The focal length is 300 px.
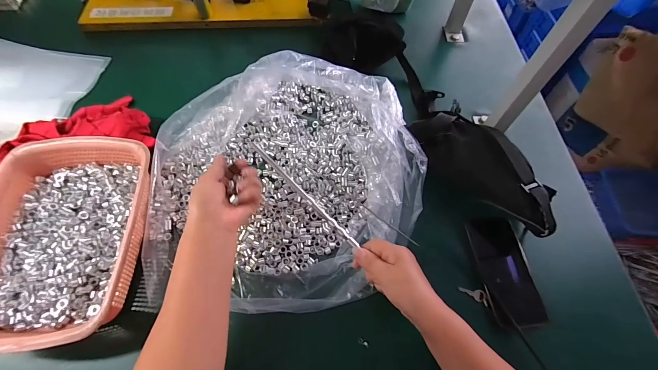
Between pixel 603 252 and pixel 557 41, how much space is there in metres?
0.340

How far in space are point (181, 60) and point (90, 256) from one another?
647 millimetres

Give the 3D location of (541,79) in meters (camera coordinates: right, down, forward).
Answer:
(0.309, -0.154, 0.442)

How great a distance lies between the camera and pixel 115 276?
0.385 metres

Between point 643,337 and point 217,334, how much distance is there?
56.7 cm

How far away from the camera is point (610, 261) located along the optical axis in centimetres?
47.8

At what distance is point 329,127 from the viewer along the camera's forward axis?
0.581m

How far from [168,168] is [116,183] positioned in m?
0.083

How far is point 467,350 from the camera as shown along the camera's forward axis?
35.1 cm

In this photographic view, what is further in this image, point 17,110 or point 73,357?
point 17,110

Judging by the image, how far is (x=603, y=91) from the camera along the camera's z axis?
114.6cm

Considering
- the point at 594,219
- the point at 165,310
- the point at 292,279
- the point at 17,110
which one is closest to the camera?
the point at 165,310

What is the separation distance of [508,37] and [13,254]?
100.8cm

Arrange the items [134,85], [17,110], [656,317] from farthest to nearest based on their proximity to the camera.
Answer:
[656,317], [134,85], [17,110]

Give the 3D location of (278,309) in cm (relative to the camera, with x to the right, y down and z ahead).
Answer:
(-7.0, 17.5, 42.7)

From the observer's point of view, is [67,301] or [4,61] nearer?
[67,301]

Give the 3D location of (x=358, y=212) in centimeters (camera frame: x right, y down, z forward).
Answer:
(4.9, 4.5, 50.2)

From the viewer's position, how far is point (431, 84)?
0.660 m

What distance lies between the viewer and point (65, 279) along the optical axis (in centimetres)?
42.6

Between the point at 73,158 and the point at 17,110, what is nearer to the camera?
the point at 73,158

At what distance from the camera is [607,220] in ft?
3.717

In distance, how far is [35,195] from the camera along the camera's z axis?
479 millimetres

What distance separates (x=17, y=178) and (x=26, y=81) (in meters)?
0.330
